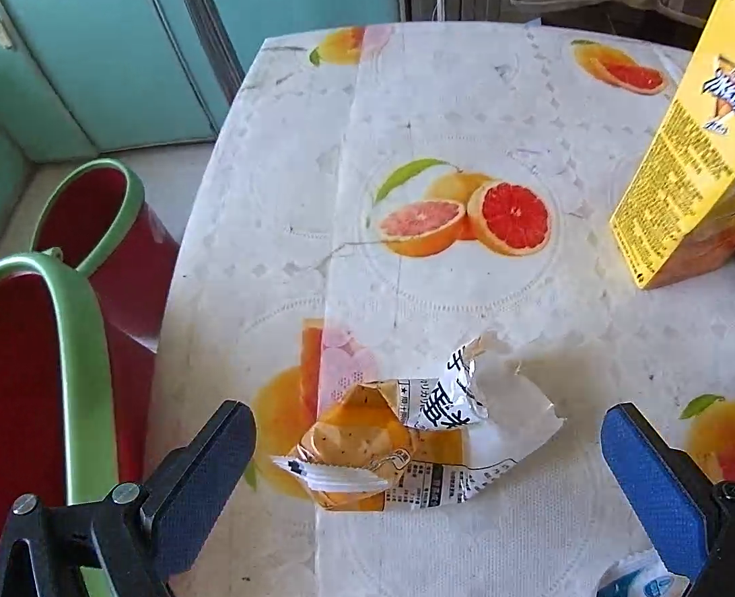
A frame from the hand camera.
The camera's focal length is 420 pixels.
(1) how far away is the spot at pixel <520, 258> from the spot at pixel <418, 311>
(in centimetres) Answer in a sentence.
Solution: As the crow flies, the spot at pixel <418, 311> to the spot at pixel <520, 258> is 5 centimetres.
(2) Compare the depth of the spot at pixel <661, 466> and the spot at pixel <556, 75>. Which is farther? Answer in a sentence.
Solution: Comparing how far the spot at pixel <661, 466> and the spot at pixel <556, 75> are from the camera, the farther is the spot at pixel <556, 75>.
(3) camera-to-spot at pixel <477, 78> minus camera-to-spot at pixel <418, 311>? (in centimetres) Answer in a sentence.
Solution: Relative to the spot at pixel <418, 311>, the spot at pixel <477, 78> is further back by 5 centimetres.
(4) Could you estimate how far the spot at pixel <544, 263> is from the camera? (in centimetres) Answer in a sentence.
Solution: From where the picture was taken, the spot at pixel <544, 263> is about 16 centimetres away.
